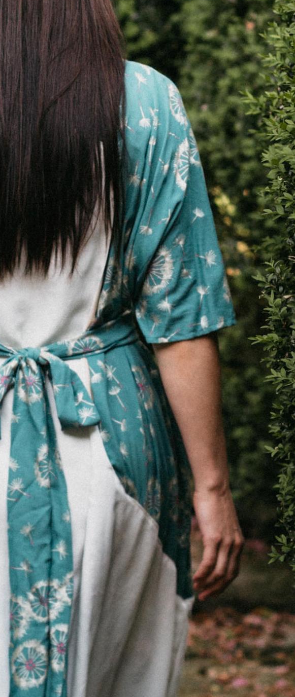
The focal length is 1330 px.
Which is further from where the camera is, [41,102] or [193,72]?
[193,72]

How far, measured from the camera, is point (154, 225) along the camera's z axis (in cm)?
229

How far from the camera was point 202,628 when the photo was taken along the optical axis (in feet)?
14.0

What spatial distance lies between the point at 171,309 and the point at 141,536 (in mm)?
409

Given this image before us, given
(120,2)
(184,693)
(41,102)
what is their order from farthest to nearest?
(120,2) > (184,693) > (41,102)

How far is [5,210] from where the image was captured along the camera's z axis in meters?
2.17

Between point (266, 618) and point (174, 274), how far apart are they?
2243mm

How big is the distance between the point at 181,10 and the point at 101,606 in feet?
9.53

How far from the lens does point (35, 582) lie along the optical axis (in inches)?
85.0

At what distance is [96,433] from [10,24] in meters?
0.70

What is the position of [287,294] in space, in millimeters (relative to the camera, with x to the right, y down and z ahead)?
(218, -83, 2085)

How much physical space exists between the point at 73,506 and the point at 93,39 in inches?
30.7

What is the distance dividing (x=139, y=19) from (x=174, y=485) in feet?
8.55

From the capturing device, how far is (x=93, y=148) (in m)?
2.20

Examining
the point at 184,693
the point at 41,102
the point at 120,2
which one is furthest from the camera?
the point at 120,2

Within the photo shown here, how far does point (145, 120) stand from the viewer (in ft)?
7.40

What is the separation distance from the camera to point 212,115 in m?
4.07

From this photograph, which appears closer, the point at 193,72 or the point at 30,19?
the point at 30,19

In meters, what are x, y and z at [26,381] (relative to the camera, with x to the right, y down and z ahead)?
(-0.20, 0.06, 2.22)

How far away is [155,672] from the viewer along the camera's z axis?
250cm

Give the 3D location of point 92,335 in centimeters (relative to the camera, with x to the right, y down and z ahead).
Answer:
(-10, -2, 232)

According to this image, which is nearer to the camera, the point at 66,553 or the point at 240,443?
the point at 66,553

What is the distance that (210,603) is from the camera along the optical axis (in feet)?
14.4
